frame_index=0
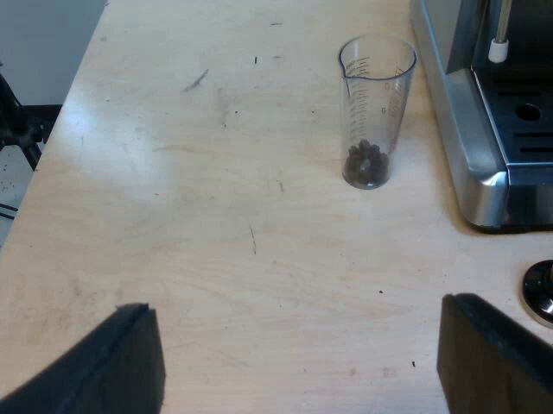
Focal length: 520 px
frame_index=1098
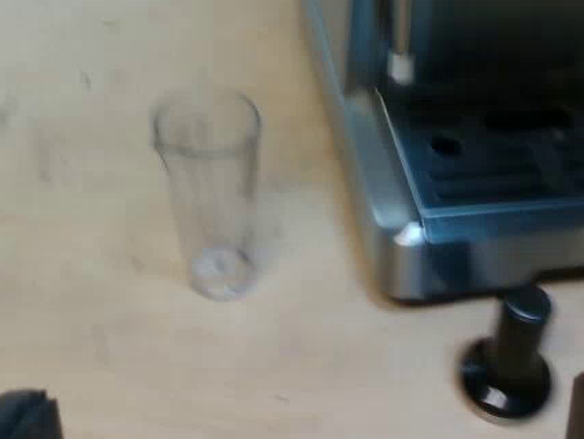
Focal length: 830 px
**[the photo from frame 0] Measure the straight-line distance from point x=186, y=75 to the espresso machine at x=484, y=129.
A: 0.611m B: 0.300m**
B

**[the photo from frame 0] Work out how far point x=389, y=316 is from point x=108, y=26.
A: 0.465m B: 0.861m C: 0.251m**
A

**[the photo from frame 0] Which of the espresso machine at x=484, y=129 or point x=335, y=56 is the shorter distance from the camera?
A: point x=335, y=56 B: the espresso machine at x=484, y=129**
B

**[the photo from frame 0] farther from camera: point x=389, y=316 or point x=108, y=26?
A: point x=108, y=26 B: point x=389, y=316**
A

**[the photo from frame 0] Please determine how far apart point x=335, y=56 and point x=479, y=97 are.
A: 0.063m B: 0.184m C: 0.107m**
B

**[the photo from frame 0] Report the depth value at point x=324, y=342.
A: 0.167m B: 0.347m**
B

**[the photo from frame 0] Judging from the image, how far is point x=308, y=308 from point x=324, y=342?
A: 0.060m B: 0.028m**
B

